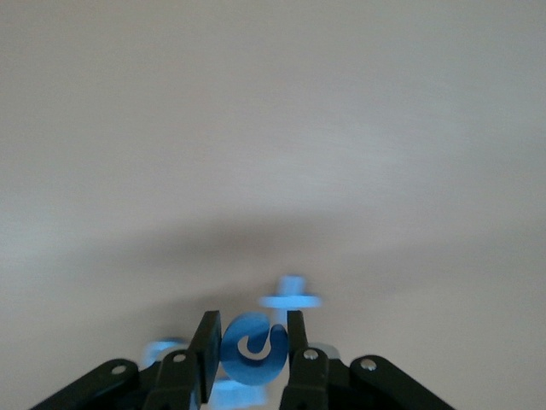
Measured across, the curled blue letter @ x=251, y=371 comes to 3 centimetres.
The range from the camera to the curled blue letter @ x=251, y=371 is 15 centimetres.
